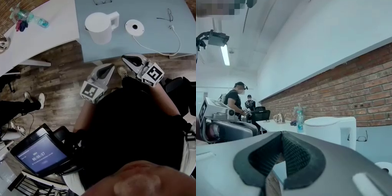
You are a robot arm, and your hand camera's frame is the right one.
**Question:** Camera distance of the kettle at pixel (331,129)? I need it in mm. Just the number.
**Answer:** 233

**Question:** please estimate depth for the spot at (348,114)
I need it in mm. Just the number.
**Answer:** 710

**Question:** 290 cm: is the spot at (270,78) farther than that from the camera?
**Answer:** nope

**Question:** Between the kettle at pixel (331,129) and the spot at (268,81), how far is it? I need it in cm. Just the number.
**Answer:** 225

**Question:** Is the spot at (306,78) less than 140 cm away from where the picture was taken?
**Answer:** yep

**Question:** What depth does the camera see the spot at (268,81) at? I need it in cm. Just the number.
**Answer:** 219

